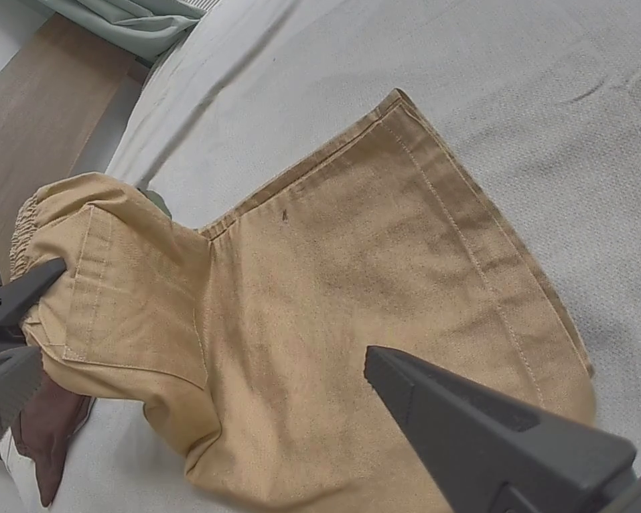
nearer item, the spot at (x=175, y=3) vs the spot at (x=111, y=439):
The spot at (x=111, y=439).
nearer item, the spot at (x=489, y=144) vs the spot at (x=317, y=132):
The spot at (x=489, y=144).
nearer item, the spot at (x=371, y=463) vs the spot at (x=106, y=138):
The spot at (x=371, y=463).
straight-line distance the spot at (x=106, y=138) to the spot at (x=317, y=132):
1.044m.
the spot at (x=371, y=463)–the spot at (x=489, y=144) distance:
0.196m.
